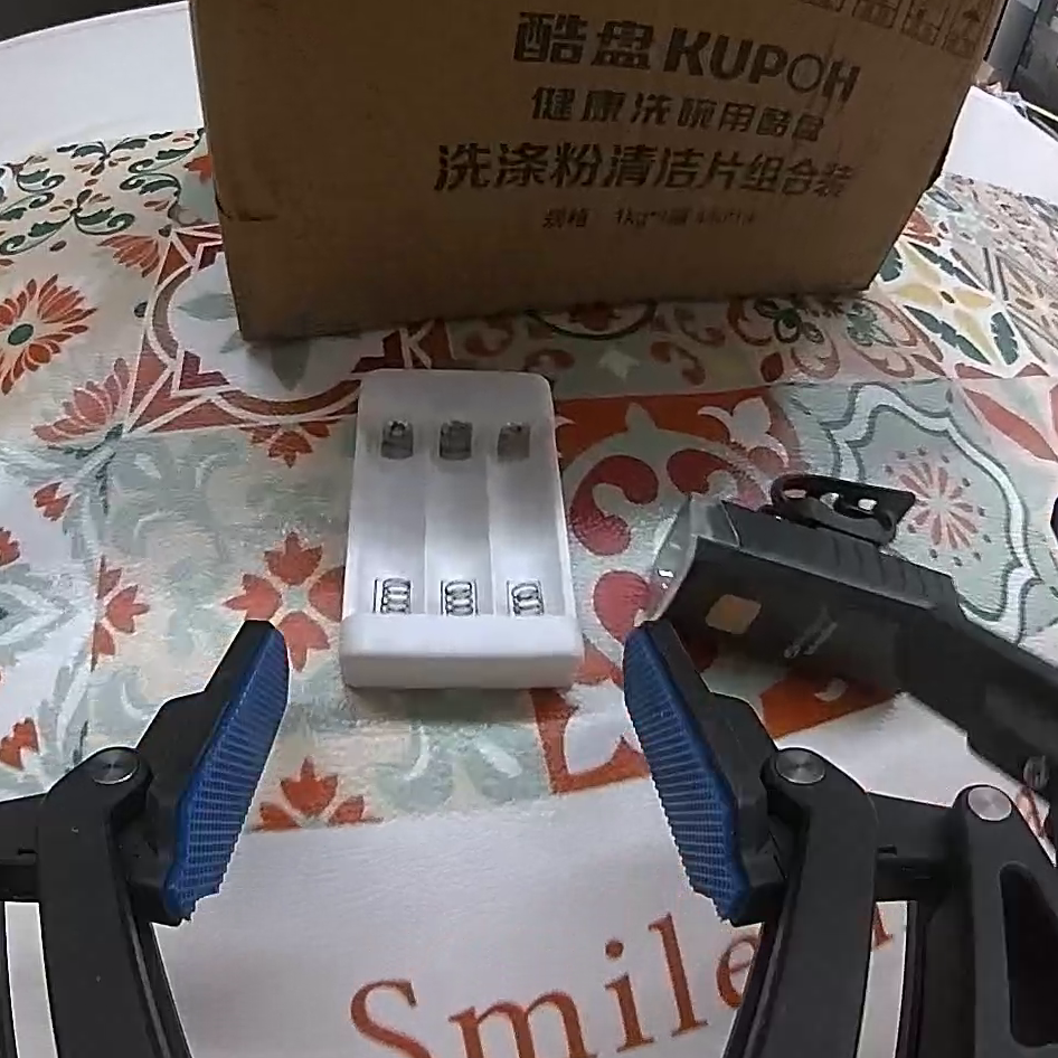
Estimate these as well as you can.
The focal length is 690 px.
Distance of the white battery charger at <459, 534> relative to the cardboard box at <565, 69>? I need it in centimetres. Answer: 10.7
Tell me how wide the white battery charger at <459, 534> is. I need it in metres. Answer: 0.047
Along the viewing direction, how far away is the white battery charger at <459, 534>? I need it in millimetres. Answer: 146
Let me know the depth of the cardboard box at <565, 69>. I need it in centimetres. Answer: 13.6
